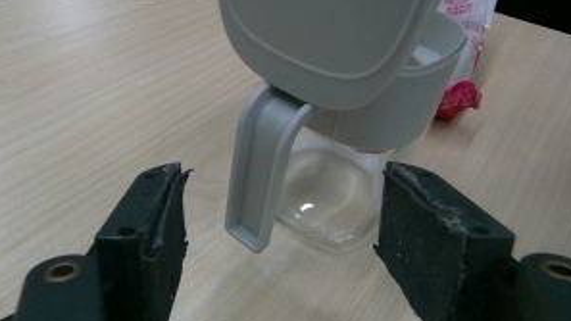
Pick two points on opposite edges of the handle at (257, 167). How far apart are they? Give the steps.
Real span: about 2.1 cm
Edge pixels: (232, 159), (283, 176)
Span in the image = sqrt((283 - 232)^2 + (176 - 159)^2) = 54 px
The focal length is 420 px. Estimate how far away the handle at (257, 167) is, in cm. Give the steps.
Distance = focal length * real span / span in the image = 420 * 2.1 / 54 = 16.3 cm
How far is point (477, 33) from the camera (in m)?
0.311
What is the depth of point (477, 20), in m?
0.319
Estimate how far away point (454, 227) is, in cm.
7.4
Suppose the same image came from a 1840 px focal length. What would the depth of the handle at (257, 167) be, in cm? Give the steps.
Distance = focal length * real span / span in the image = 1840 * 2.1 / 54 = 71.6 cm
